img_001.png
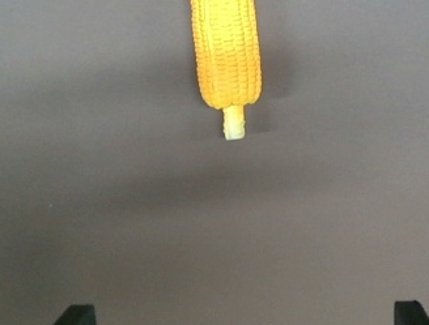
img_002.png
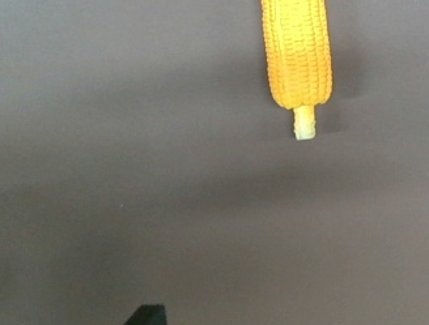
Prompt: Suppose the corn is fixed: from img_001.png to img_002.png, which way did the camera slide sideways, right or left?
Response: Left.

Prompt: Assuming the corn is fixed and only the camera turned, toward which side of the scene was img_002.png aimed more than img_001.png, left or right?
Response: Left.

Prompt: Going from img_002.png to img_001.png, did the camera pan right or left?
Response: Right.

